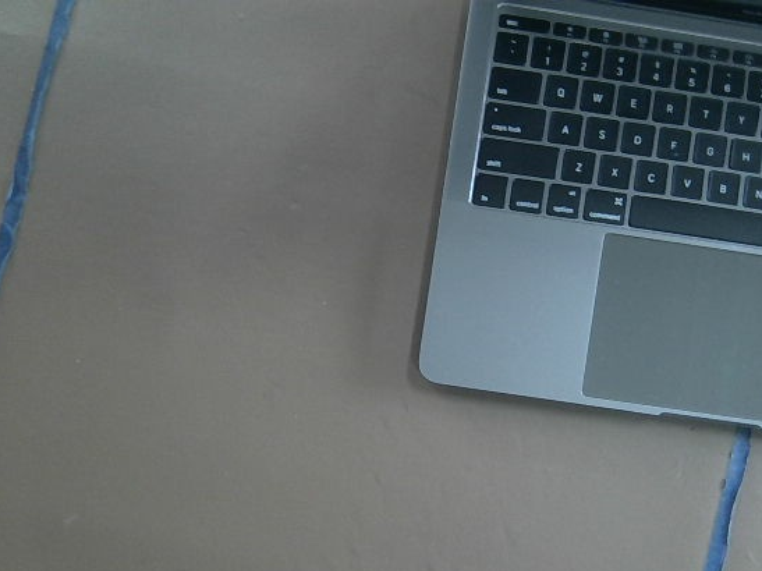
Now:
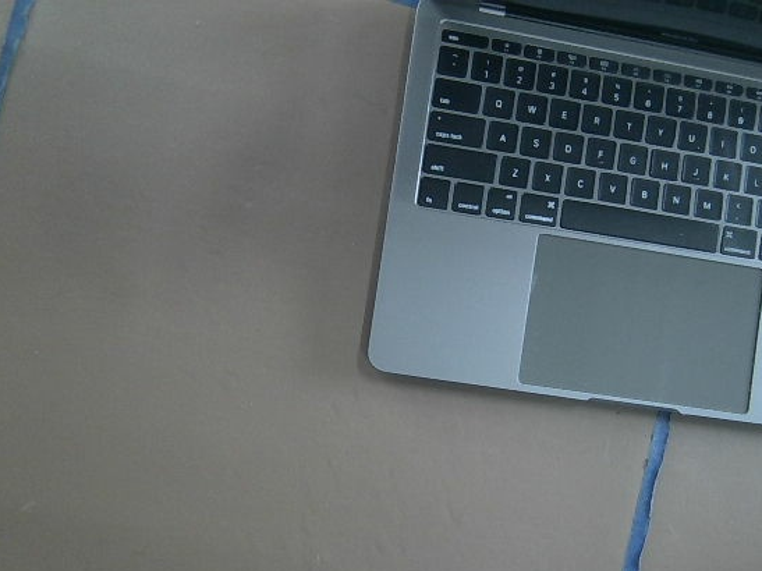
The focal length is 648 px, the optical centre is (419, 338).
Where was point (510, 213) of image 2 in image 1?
[573, 211]
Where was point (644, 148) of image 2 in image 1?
[722, 137]
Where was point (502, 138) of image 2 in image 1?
[564, 130]
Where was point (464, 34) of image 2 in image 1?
[523, 18]
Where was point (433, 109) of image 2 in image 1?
[490, 100]
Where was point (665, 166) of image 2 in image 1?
[746, 157]
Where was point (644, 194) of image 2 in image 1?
[722, 188]
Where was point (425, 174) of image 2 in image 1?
[480, 171]
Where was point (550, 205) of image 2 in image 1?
[618, 202]
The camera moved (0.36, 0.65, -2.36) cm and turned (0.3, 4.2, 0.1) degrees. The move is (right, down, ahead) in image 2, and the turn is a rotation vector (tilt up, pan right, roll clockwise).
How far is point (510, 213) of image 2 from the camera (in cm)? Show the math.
In image 1: (573, 211)
Lens distortion: small
Without the rotation = (573, 211) rotated by (-0.3, -4.2, -0.1) degrees = (523, 216)
Disparity in x = 523 − 510 = 13 px
Pixels from centre = 523 − 419 = 104 px
Depth = (focal length × move right − pixels from centre × move ahead) ÷ disparity = (648 × 0.36 − 104 × (-2.36)) ÷ 13 = (233.28 − (-245.44)) ÷ 13 = 478.72 ÷ 13 = 36.8 cm
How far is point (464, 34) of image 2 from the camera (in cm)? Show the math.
In image 1: (523, 18)
Lens distortion: small
Without the rotation = (523, 18) rotated by (-0.3, -4.2, -0.1) degrees = (474, 25)
Disparity in x = 474 − 464 = 10 px
Pixels from centre = 474 − 419 = 55 px
Depth = (focal length × move right − pixels from centre × move ahead) ÷ disparity = (648 × 0.36 − 55 × (-2.36)) ÷ 10 = (233.28 − (-129.8)) ÷ 10 = 363.08 ÷ 10 = 36.3 cm
